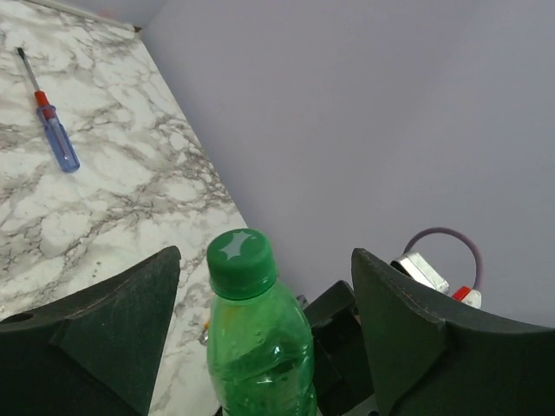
1. Report the depth value at pixel x=468, y=17. Give it in centimeters.
approx. 56.6 centimeters
2. How far from the camera would you say pixel x=509, y=185 is, in centimeters?
approx. 60.8 centimeters
3. Verify: pixel x=356, y=377 has smaller depth from the camera than pixel x=366, y=229.
yes
4. What's the z-distance of pixel x=368, y=50 from the camera, in centimeters?
approx. 63.7 centimeters
